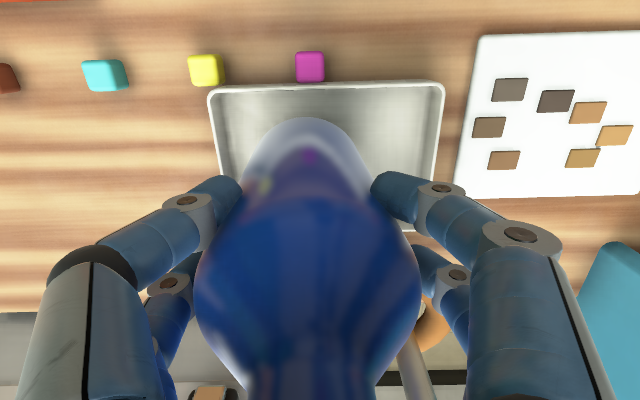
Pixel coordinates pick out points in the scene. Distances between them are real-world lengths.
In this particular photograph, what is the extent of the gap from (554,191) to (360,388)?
303 mm

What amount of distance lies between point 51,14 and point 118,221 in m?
0.18

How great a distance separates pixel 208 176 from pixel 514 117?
276 mm

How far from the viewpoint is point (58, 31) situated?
230 millimetres

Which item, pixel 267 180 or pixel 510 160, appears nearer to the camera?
pixel 267 180

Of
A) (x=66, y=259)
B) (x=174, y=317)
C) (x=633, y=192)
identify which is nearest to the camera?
(x=66, y=259)

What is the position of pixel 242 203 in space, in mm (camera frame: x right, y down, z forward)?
(-29, 1, 112)

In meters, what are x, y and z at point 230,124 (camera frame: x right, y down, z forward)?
(-0.078, -0.065, 0.258)

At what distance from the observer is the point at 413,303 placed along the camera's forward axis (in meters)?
0.10

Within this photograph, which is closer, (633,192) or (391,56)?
(391,56)

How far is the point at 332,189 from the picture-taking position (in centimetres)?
10.8

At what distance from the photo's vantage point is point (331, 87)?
220 mm

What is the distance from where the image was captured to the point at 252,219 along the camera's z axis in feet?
0.32

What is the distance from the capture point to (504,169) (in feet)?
0.88

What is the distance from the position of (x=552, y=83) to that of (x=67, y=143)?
41.8 centimetres

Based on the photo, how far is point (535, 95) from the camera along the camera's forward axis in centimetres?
24.4

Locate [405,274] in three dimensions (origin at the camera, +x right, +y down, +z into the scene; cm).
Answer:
(2.9, 2.5, 10.1)

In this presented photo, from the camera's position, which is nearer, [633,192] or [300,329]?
[300,329]

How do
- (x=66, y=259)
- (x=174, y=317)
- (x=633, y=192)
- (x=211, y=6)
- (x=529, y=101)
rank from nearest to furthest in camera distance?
(x=66, y=259) → (x=174, y=317) → (x=211, y=6) → (x=529, y=101) → (x=633, y=192)

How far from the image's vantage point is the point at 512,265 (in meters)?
0.06

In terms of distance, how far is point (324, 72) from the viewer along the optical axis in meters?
0.23

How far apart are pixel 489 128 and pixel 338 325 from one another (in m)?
0.24

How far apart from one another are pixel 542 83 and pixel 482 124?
2.09 inches
